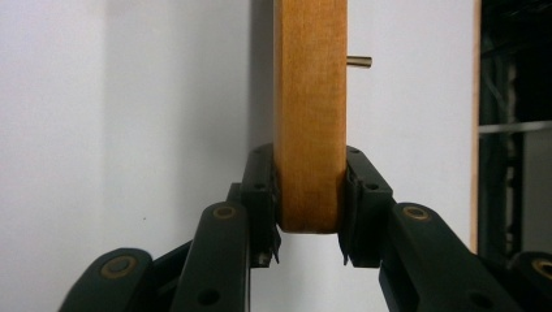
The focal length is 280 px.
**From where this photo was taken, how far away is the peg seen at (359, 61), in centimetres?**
Along the camera's viewing axis, the peg seen at (359, 61) is 18.9 cm out.

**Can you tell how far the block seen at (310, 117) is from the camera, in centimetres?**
The camera is separated from the block seen at (310, 117) by 8.8 cm.

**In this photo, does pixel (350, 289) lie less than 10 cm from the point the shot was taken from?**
Nope.

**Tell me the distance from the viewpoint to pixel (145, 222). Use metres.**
Looking through the camera, pixel (145, 222) is about 0.159 m away.

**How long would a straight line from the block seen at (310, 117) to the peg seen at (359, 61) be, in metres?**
A string stretched from the block seen at (310, 117) to the peg seen at (359, 61) would measure 0.122 m.

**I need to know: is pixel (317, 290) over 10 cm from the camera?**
Yep.

